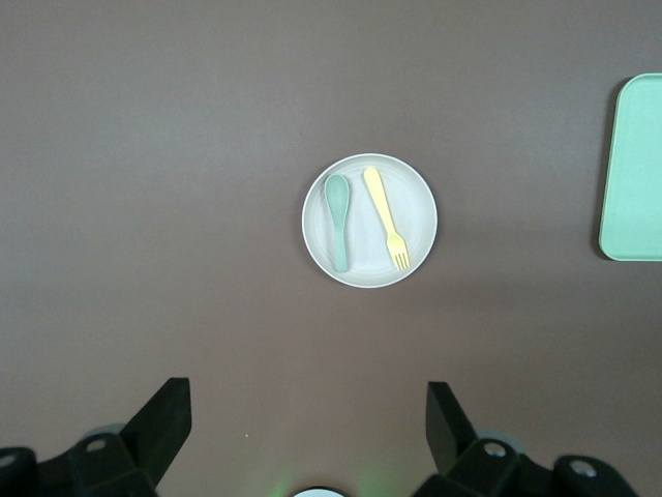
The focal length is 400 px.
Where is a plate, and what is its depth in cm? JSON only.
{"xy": [373, 269], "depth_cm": 62.7}
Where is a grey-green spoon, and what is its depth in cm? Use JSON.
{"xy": [336, 186], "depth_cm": 59.6}
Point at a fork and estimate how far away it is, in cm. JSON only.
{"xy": [396, 245], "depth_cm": 61.0}
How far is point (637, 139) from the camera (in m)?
0.570
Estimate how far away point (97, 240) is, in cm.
64.1
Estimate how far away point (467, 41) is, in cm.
56.6
